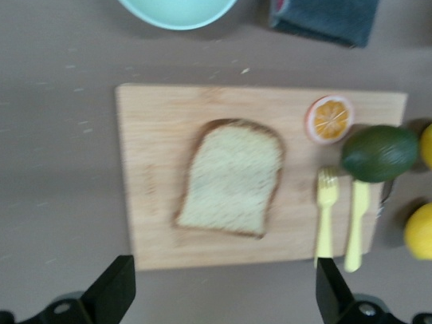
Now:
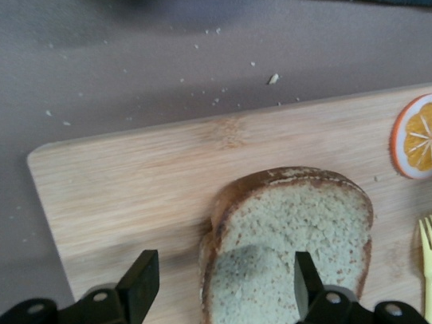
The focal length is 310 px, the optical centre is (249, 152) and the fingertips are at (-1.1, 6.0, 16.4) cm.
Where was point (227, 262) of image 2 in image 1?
[199, 160]
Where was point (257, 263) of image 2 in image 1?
[215, 164]
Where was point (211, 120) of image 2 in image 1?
[206, 86]
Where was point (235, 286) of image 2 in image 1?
[202, 174]
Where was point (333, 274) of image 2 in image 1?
[257, 182]
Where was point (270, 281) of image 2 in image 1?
[221, 176]
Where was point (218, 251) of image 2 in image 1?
[196, 152]
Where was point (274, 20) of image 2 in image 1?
[250, 40]
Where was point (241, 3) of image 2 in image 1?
[233, 29]
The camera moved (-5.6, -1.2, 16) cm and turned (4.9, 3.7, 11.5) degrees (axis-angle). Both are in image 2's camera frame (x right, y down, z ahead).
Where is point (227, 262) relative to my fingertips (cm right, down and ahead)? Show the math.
Match in image 1: (199, 160)
Lens distortion: small
With the camera's turn undone = (199, 160) rotated by (-4.9, -3.7, -11.5) degrees = (183, 199)
Shift in y = 199 - 262 = -63 px
Pixels from centre = 199 - 152 = 47 px
Depth = (focal length * move down - pixels from centre * move ahead) / shift = (310 * (-1.2) - 47 * 16) / (-63) = (-372 - 752) / (-63) = -1124 / (-63) = 17.8 cm
Right of the camera = (x - centre x) * depth / focal length = (227 - 249) * 17.8 / 310 = -1.3 cm
Down from the camera = (y - centre y) * depth / focal length = (262 - 152) * 17.8 / 310 = 6.3 cm
Offset = (right, down, depth) - fingertips = (-1.3, 6.3, 17.8) - (-1.1, 6.0, 16.4) = (-0.2, 0.3, 1.4) cm
Would the fingertips close on that exact spot? maybe
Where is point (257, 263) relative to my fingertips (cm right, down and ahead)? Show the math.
Match in image 1: (215, 164)
Lens distortion: small
With the camera's turn undone = (215, 164) rotated by (-4.9, -3.7, -11.5) degrees = (200, 199)
Shift in y = 199 - 263 = -64 px
Pixels from centre = 199 - 152 = 47 px
Depth = (focal length * move down - pixels from centre * move ahead) / shift = (310 * (-1.2) - 47 * 16) / (-64) = (-372 - 752) / (-64) = -1124 / (-64) = 17.6 cm
Right of the camera = (x - centre x) * depth / focal length = (257 - 249) * 17.6 / 310 = 0.5 cm
Down from the camera = (y - centre y) * depth / focal length = (263 - 152) * 17.6 / 310 = 6.3 cm
Offset = (right, down, depth) - fingertips = (0.5, 6.3, 17.6) - (-1.1, 6.0, 16.4) = (1.6, 0.3, 1.2) cm
Would the fingertips close on that exact spot? maybe
